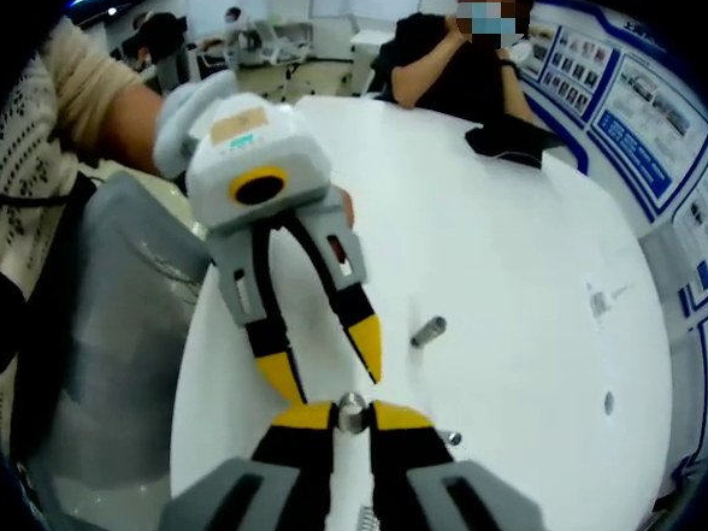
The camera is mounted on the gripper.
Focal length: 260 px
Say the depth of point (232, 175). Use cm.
8.7 centimetres
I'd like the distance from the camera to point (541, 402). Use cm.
20.6 centimetres
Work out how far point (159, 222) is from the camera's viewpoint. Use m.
0.206 metres
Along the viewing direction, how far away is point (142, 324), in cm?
20.2 centimetres
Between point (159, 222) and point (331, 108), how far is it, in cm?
44.4 centimetres
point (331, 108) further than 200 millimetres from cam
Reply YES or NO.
YES
